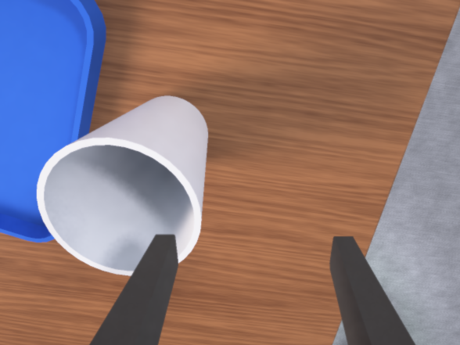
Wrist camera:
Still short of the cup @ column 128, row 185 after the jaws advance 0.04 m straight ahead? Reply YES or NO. YES
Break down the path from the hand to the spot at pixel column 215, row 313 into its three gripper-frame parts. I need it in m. left: 0.036, down: 0.174, forward: 0.121
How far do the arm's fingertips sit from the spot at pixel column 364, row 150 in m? 0.142
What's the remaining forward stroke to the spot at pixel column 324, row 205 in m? 0.119
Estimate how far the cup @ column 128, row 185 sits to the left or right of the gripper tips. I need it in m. left: 0.078
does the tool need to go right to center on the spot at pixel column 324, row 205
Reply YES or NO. YES
